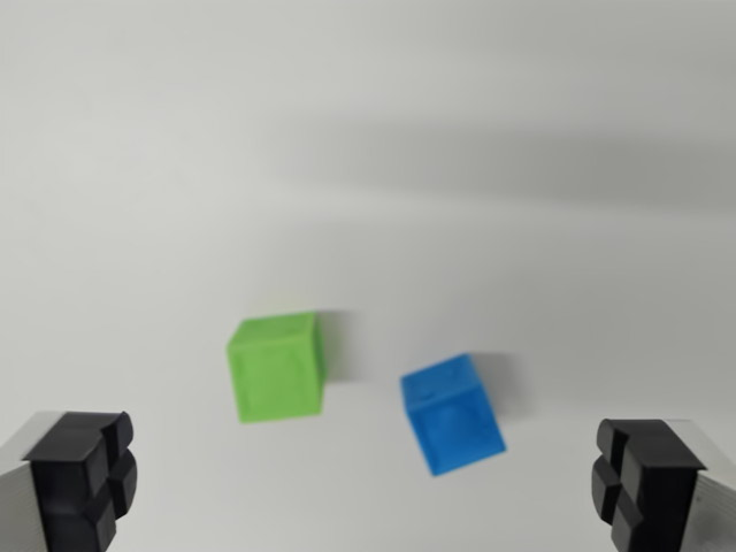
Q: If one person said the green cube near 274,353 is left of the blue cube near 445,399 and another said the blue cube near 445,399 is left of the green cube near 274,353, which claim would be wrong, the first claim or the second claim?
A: The second claim
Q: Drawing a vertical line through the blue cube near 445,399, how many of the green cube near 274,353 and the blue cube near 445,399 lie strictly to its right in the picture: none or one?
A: None
